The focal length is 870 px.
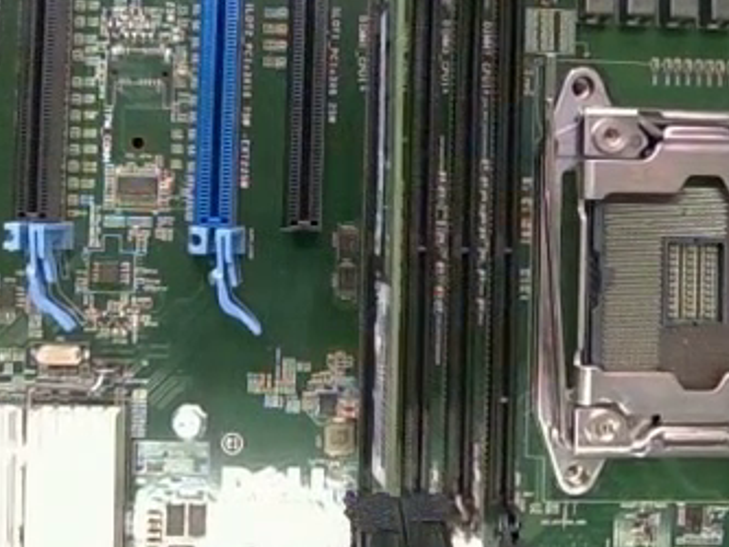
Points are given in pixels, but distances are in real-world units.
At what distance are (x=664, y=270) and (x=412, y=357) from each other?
65 mm

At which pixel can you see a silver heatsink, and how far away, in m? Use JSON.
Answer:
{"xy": [18, 497], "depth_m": 0.199}

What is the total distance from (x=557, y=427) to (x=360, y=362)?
50 mm

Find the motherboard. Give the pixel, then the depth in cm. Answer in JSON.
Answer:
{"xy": [165, 169], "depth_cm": 20.4}

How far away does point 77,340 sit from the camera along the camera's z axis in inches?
8.06

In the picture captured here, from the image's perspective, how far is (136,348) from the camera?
8.10 inches

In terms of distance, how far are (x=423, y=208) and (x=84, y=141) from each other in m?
0.083

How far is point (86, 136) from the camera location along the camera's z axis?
0.203 metres

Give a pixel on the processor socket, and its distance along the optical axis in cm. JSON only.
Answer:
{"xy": [701, 276], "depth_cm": 21.2}

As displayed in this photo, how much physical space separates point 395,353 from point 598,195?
0.206 ft

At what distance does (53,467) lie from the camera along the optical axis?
7.85 inches

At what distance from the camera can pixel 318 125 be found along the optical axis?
0.204m

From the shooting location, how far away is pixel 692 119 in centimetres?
20.8

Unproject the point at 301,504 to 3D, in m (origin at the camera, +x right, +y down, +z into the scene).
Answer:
(-0.015, 0.055, 0.210)

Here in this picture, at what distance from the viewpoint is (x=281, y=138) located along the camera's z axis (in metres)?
0.205

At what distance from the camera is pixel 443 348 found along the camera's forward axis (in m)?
0.209

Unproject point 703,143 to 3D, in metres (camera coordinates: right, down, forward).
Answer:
(0.082, -0.032, 0.206)
